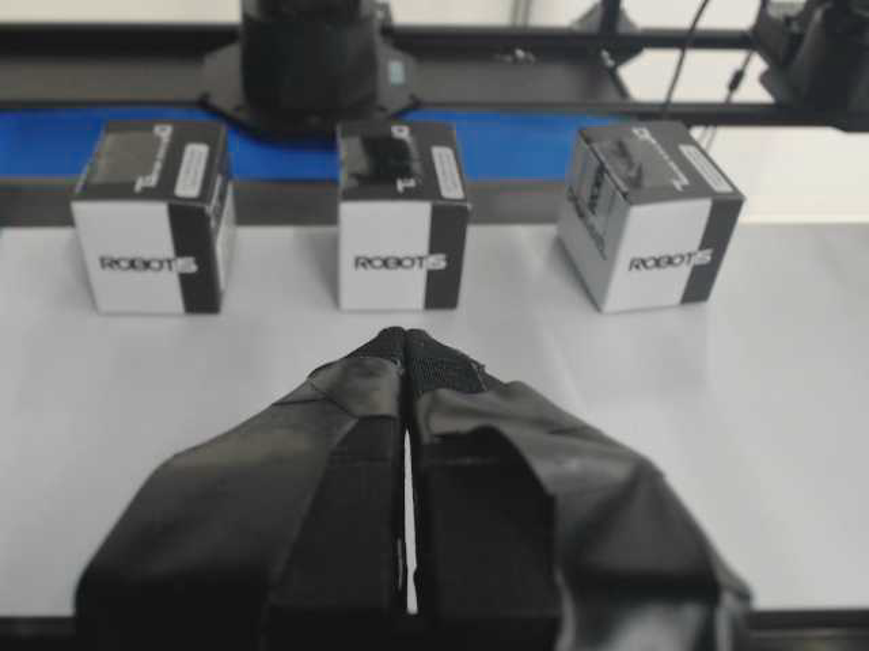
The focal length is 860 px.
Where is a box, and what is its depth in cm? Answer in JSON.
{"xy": [649, 210], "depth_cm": 32.5}
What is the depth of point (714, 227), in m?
0.338
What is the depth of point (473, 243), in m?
0.390
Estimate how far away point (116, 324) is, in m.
0.335
